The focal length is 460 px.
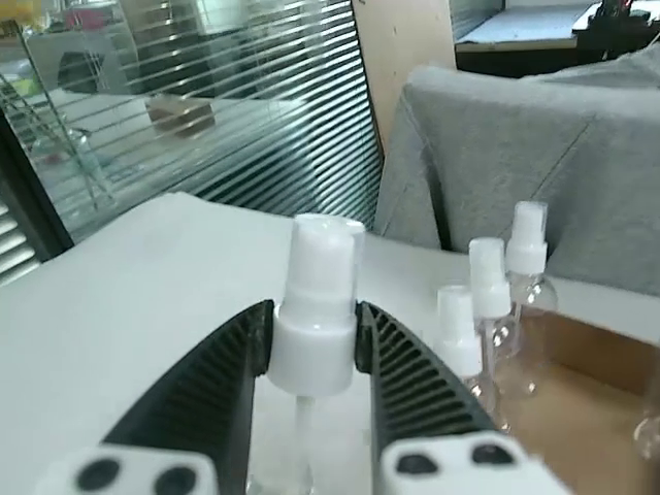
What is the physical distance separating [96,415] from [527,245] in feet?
1.257

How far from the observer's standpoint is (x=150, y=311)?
534mm

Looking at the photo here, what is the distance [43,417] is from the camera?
41.8 cm

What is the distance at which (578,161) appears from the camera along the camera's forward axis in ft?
1.361

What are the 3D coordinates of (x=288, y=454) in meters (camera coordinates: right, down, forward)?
(-0.040, 0.163, 0.369)

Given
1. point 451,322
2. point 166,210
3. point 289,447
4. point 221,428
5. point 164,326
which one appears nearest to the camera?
point 221,428

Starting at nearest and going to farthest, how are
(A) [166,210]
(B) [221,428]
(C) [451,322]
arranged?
(B) [221,428] → (C) [451,322] → (A) [166,210]

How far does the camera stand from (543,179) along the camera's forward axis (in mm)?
448

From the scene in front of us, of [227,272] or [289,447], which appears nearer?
[289,447]

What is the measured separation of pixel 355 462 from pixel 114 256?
1.582ft

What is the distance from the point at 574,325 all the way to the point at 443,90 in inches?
9.96

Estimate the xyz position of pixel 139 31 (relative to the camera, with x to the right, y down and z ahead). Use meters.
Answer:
(-0.314, -0.341, 0.735)

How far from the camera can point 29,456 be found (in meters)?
0.386

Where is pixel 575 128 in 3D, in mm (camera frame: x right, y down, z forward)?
(204, -103, 402)

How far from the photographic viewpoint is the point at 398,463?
7.5cm

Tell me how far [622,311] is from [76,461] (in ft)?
1.630

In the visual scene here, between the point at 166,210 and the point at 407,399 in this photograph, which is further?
the point at 166,210

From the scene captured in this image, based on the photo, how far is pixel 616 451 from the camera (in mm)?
329

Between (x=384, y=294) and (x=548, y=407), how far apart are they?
0.210m

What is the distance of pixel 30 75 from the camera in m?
0.626

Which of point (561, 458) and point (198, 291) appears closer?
point (561, 458)

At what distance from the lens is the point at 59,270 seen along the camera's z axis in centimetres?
65.8

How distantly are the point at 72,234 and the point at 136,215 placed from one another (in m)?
0.101
